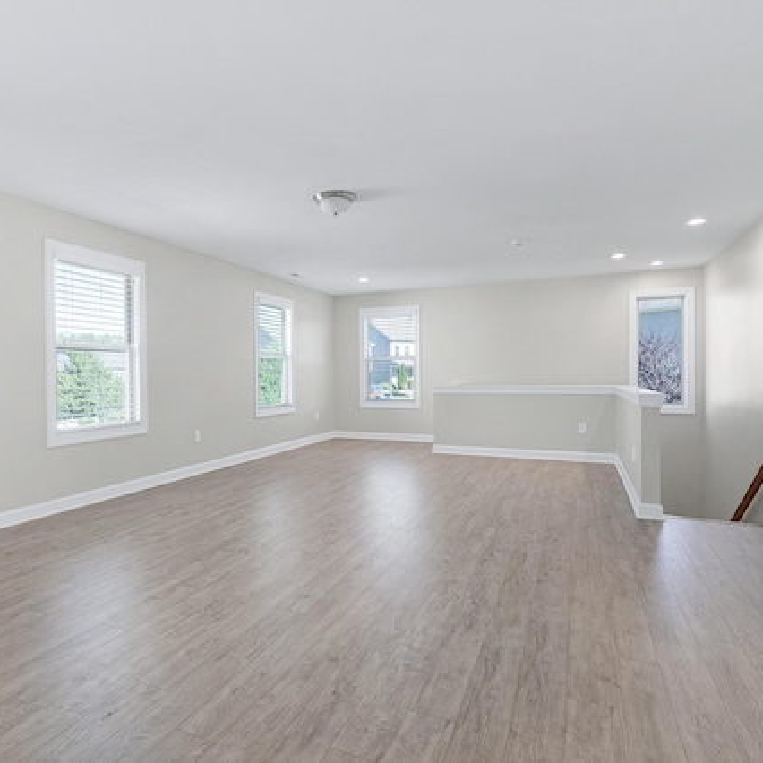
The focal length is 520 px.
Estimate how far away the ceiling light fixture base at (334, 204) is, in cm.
394.7
